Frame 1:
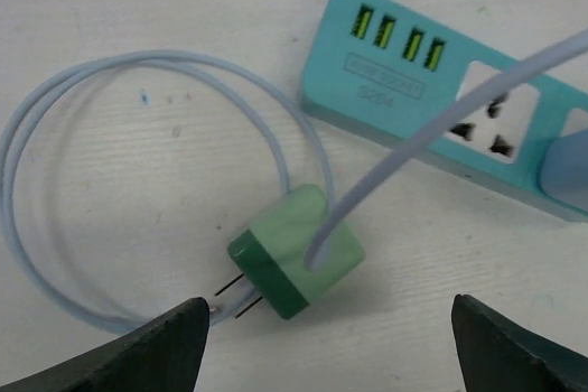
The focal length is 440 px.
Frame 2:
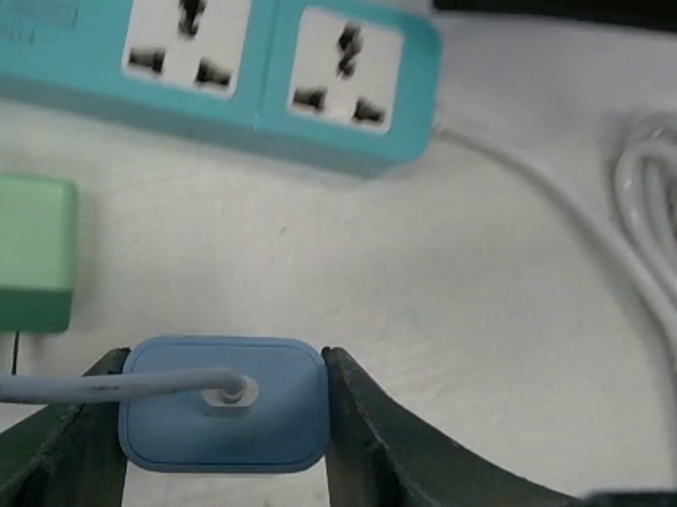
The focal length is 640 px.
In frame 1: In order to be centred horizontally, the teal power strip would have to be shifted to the left.
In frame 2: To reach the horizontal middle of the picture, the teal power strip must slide right.
